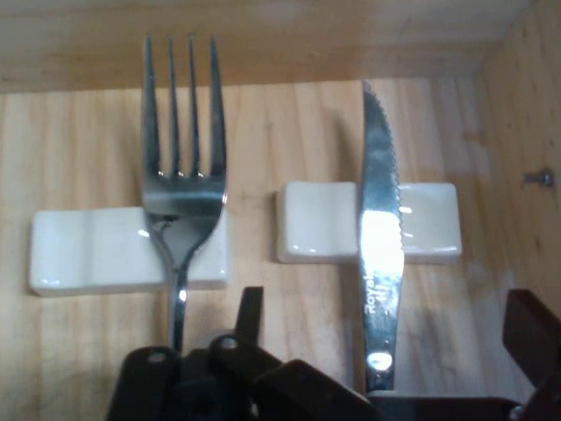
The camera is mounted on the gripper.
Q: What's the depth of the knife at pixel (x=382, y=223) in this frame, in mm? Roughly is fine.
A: 219
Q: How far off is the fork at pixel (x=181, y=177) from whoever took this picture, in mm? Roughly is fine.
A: 210
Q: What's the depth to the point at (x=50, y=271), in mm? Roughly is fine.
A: 206
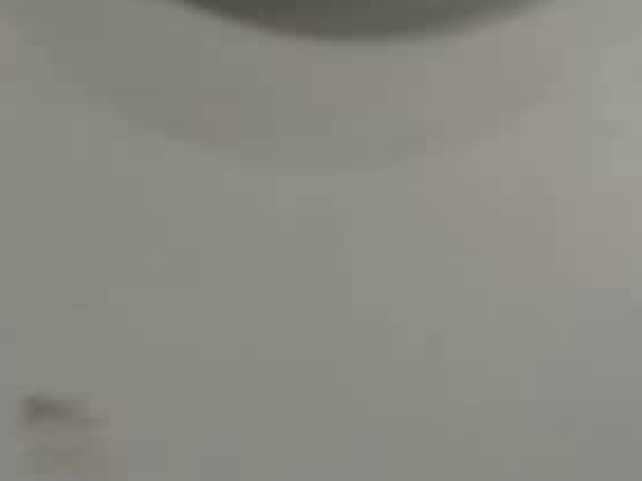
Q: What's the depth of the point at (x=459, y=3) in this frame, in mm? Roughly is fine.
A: 332
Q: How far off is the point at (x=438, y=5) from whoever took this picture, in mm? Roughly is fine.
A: 332
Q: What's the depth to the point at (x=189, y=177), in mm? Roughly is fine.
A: 324
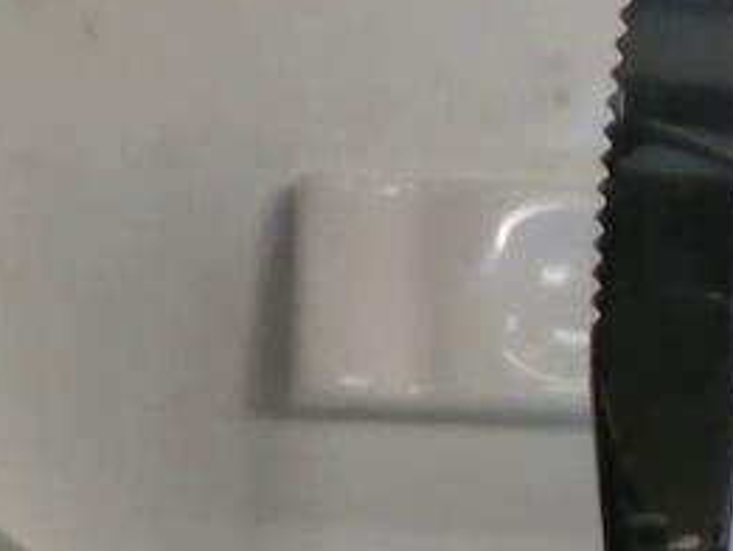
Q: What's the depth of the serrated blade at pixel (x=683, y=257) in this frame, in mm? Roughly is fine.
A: 172
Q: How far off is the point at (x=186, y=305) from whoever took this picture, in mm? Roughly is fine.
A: 329
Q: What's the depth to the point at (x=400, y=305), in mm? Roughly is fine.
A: 319
